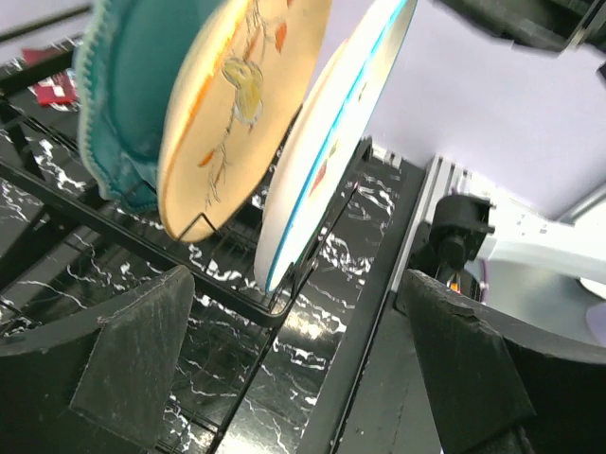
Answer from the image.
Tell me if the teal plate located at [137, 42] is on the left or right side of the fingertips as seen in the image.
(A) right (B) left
(B) left
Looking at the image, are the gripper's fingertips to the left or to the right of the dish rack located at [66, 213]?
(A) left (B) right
(B) right
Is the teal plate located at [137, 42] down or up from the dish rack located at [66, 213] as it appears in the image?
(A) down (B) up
(B) up
